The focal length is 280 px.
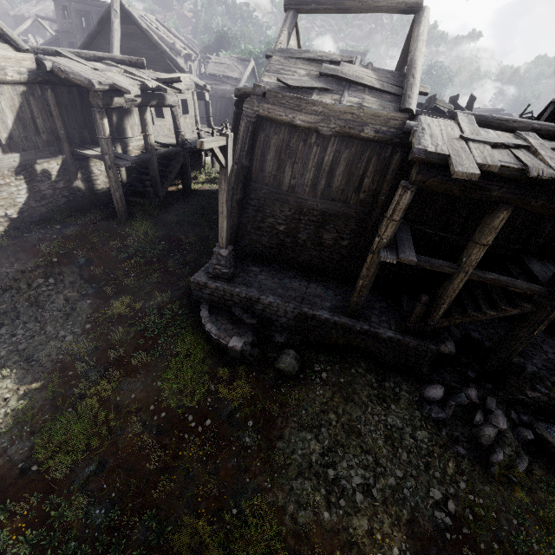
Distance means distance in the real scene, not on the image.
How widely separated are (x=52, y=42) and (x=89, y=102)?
106 feet

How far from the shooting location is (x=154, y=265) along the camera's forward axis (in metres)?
11.8

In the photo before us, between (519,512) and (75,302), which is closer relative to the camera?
(519,512)

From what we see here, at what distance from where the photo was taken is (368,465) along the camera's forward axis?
730cm

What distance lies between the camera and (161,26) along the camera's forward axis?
1272 inches

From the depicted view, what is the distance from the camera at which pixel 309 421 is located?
7910 millimetres

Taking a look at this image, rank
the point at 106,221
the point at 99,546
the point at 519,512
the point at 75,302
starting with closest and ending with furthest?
the point at 99,546, the point at 519,512, the point at 75,302, the point at 106,221

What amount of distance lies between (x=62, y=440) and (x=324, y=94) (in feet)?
39.1

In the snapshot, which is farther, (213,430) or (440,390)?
(440,390)

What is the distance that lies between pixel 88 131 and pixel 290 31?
9.25 meters

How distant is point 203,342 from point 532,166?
31.1 feet

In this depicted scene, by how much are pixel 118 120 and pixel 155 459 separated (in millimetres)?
14294

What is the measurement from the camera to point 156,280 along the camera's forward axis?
36.9 feet

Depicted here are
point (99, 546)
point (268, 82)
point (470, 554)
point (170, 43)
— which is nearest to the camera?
point (99, 546)

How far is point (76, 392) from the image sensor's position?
25.5ft

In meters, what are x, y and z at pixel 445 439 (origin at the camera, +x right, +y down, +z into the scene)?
(4.79, 4.62, 7.93)

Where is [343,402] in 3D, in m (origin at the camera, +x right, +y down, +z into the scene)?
(2.01, 3.80, 8.41)

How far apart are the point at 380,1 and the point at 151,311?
13.8 metres

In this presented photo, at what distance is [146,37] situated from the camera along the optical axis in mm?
16531

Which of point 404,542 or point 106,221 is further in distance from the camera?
point 106,221

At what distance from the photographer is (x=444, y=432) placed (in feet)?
26.3

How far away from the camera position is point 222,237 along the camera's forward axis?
935 cm

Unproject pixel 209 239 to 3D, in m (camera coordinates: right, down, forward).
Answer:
(-3.28, -1.82, 13.38)
